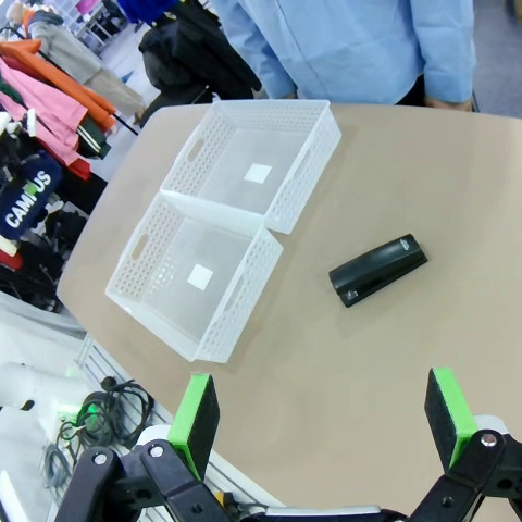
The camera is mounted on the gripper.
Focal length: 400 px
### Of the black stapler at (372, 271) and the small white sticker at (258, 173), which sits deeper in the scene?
small white sticker

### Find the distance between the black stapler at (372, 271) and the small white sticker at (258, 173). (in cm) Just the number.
32.9

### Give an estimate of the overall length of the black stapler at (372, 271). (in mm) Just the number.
112

